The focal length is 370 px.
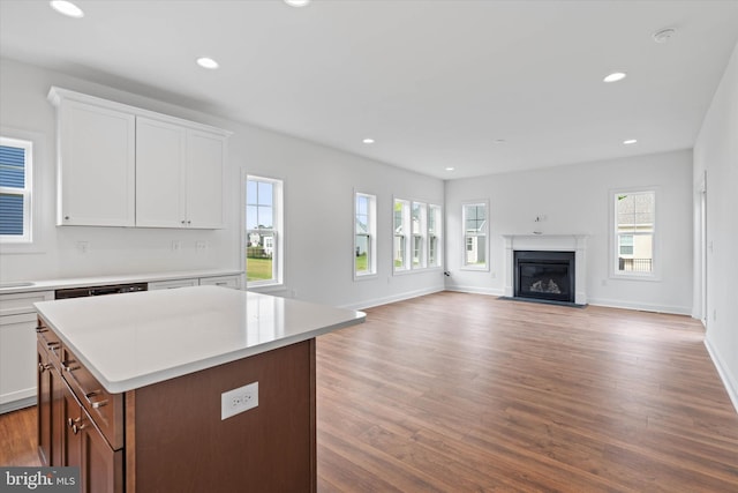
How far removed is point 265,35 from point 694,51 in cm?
332

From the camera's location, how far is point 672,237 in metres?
6.20

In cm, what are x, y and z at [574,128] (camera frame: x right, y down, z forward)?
(275, -157, 490)

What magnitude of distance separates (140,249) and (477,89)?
3.78 m

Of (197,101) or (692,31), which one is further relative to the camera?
(197,101)

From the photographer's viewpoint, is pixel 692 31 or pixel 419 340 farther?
pixel 419 340

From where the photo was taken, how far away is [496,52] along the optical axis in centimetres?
290

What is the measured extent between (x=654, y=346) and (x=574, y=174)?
155 inches

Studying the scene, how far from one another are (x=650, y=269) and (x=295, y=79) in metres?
6.73

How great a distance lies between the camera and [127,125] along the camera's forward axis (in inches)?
134

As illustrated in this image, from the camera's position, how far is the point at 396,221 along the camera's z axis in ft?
24.9

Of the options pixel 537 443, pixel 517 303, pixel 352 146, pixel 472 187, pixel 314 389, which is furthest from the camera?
pixel 472 187

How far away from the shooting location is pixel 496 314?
20.2 ft

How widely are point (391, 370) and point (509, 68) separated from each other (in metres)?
2.93

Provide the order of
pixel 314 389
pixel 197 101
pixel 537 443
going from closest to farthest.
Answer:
pixel 314 389
pixel 537 443
pixel 197 101

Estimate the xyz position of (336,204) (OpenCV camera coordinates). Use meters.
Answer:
(-0.54, -0.68, 6.03)

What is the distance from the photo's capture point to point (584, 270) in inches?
275

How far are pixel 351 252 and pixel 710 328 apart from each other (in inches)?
188

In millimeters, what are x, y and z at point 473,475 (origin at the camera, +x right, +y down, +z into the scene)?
(560, 1226, 1969)

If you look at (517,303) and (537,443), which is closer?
(537,443)

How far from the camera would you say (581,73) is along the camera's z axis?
3.26 metres

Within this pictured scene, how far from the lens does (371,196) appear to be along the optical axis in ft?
22.5

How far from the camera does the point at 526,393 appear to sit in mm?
3006
